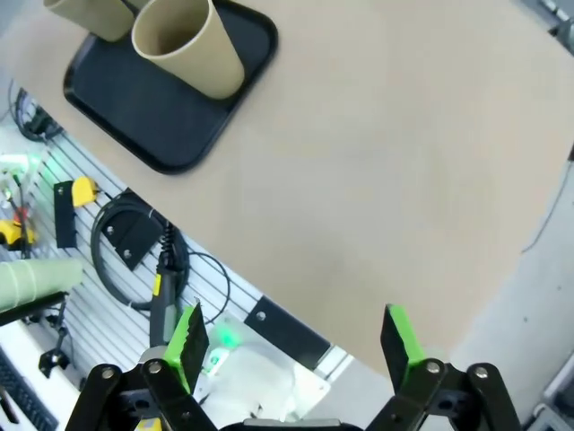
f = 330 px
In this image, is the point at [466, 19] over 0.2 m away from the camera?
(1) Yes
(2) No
1
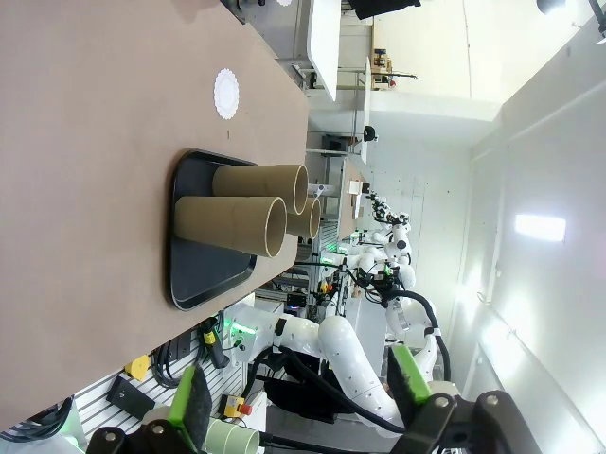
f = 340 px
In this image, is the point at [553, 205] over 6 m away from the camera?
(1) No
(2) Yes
1
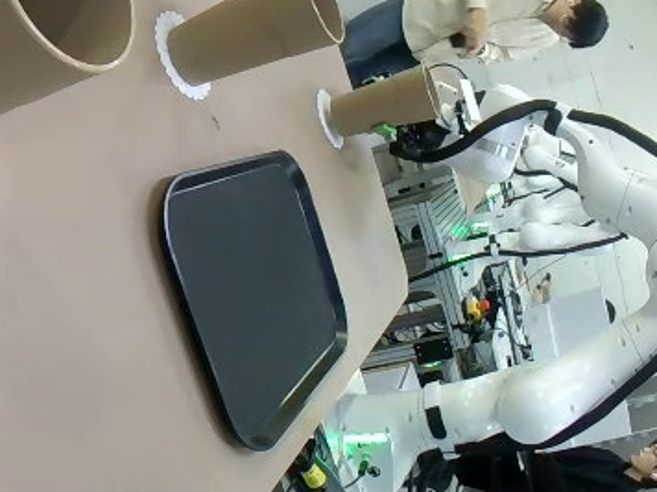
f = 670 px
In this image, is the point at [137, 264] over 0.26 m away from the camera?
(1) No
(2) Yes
2
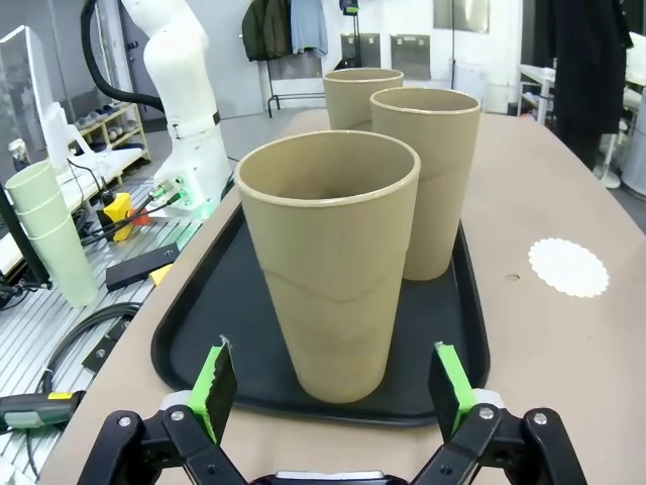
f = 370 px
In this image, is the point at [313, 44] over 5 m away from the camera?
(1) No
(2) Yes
1
